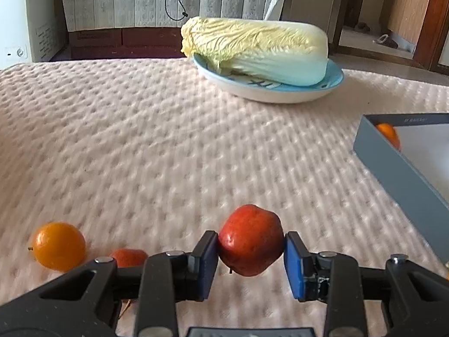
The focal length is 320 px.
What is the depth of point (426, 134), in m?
0.337
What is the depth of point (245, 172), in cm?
27.2
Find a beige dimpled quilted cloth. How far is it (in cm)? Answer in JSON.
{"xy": [132, 152], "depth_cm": 27.4}
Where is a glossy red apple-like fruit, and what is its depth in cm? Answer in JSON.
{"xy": [251, 252], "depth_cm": 13.4}
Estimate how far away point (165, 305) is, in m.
0.070
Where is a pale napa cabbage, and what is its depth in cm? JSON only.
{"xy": [259, 51], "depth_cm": 37.7}
